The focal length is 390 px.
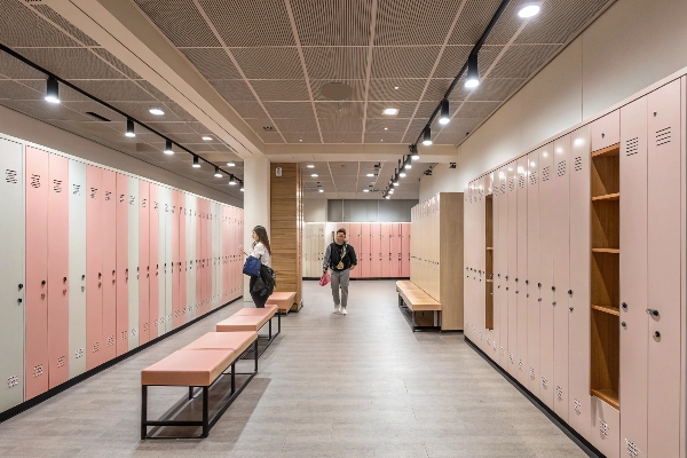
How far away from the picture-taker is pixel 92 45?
11.4 ft

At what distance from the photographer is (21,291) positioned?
338 cm

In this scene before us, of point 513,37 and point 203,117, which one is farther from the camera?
point 203,117

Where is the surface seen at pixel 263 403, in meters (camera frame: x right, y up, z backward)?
(-0.71, -1.57, -3.50)

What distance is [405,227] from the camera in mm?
14602

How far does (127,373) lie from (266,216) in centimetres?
388

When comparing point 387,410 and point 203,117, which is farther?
point 203,117

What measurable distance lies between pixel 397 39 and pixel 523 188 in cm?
180

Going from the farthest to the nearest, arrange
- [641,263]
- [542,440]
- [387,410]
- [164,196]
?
[164,196]
[387,410]
[542,440]
[641,263]

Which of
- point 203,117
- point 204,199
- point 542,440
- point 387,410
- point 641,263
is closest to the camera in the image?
point 641,263

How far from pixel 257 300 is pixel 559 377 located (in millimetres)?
3884

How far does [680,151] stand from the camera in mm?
1895

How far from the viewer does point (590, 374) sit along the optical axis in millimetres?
2613

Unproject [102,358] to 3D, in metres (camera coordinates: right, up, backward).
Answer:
(-2.75, -1.48, -4.44)

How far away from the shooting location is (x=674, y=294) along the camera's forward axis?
193cm

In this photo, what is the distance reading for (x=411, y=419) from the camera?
3182 mm

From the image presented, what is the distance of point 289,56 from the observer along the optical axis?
3.82 m

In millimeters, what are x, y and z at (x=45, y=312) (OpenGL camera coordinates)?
(-2781, -774, -3631)

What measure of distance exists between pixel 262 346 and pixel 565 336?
3.83 m

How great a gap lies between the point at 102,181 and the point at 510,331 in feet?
15.8

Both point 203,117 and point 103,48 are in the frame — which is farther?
point 203,117

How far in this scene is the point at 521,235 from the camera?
12.3ft

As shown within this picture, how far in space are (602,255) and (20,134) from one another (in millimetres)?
6865
